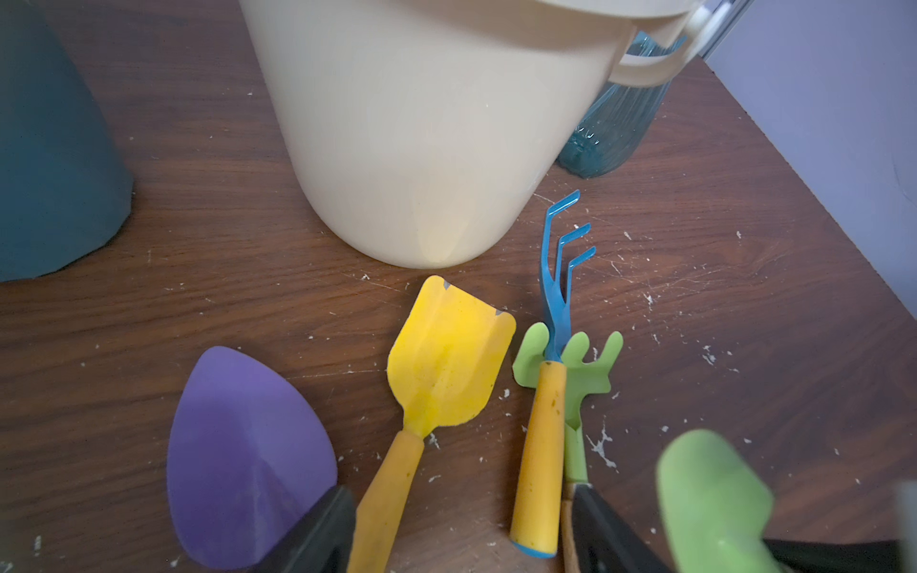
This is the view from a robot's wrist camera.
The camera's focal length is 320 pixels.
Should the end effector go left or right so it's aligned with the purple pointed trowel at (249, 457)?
Left
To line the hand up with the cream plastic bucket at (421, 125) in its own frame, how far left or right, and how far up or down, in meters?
0.01 m left and 0.09 m up
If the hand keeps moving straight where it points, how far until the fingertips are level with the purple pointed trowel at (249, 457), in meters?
0.06 m
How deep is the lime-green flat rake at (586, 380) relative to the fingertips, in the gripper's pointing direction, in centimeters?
12 cm
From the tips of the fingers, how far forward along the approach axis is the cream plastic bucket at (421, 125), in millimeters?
83 mm
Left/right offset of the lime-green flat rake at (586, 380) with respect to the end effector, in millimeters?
91 mm right
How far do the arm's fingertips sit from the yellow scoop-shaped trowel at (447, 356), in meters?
0.12 m
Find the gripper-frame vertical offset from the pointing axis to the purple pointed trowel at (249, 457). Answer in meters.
0.05 m down
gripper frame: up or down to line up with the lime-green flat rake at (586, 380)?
Down
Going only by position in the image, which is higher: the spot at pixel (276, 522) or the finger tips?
The finger tips
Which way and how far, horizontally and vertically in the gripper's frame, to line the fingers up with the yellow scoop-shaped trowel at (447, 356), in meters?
0.01 m left and 0.03 m down
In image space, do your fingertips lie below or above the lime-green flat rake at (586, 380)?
Below
